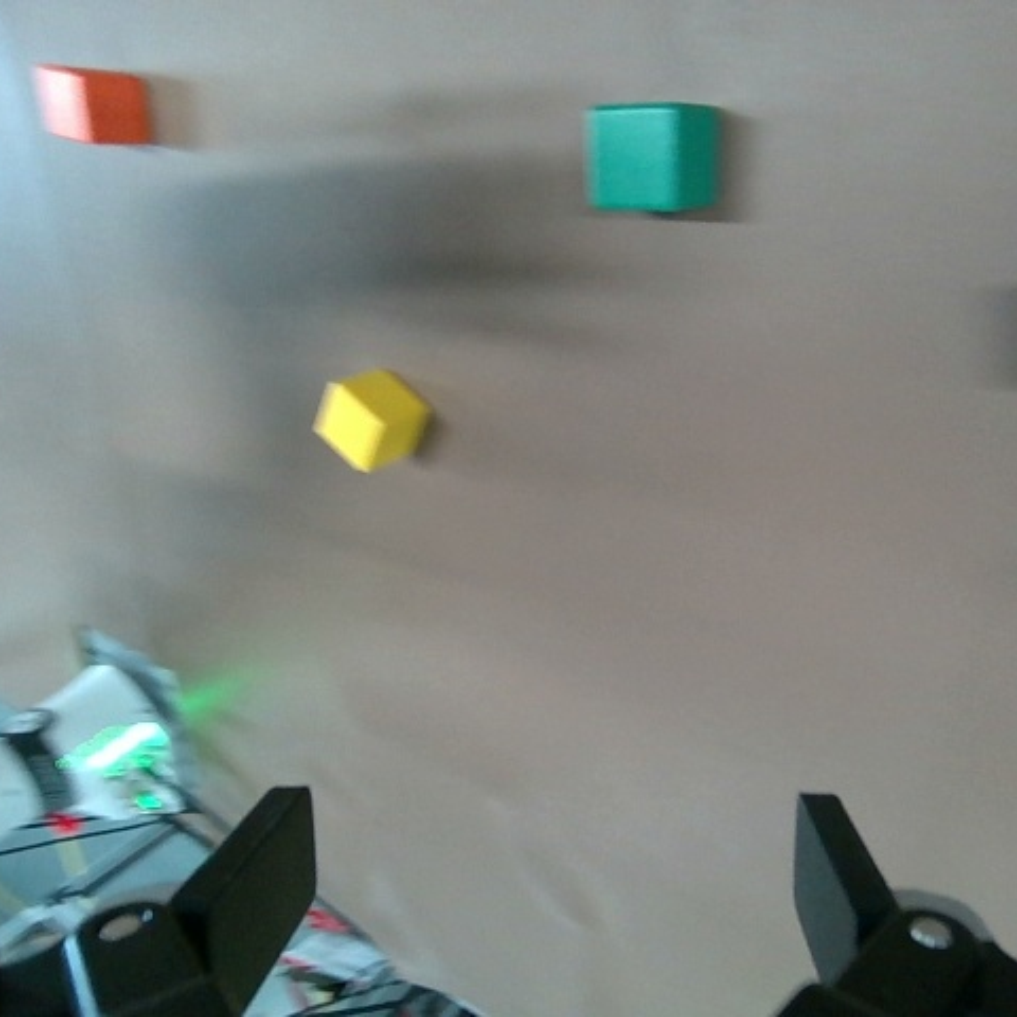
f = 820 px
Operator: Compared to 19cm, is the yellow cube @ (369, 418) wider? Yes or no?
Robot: no
